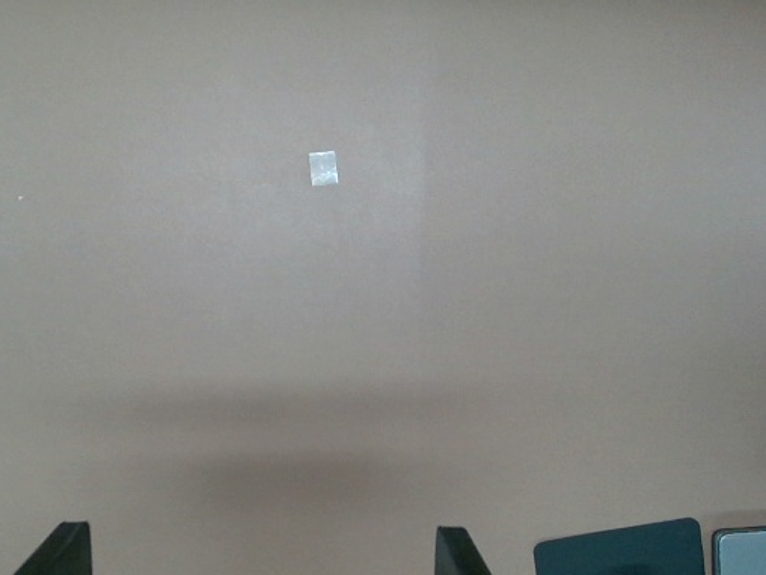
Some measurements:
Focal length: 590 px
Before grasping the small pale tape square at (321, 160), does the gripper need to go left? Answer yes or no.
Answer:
no
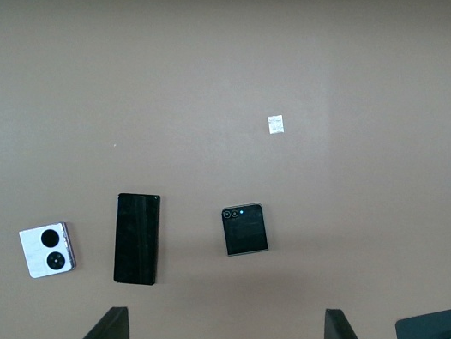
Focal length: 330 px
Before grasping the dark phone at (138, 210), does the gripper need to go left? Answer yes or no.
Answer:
yes
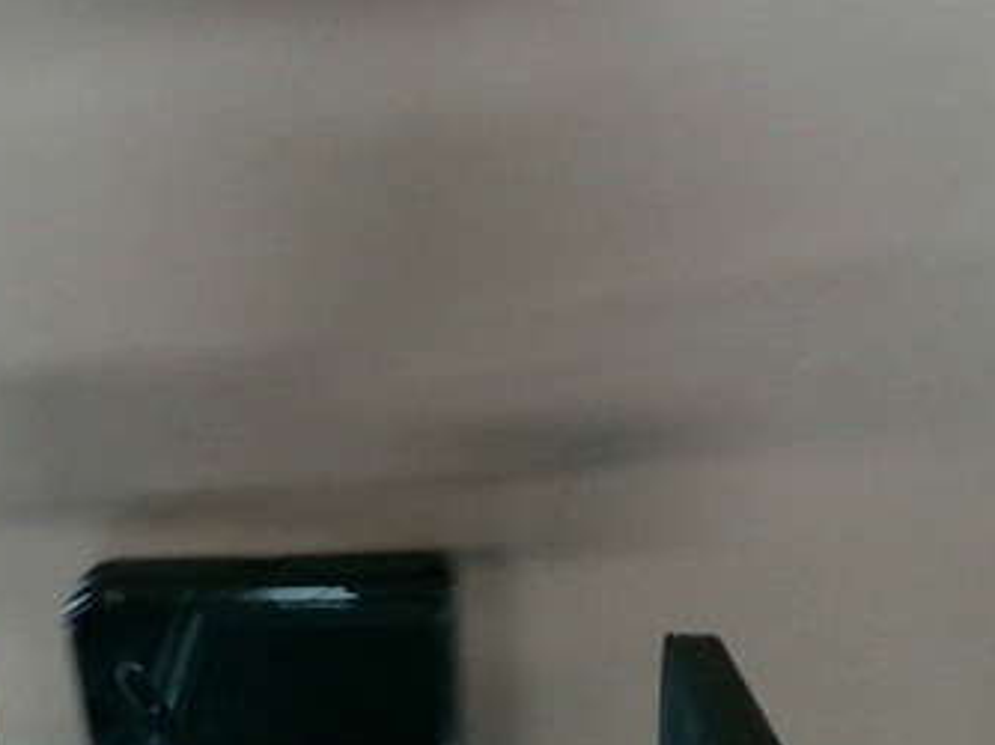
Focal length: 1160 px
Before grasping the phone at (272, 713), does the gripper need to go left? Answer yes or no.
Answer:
yes
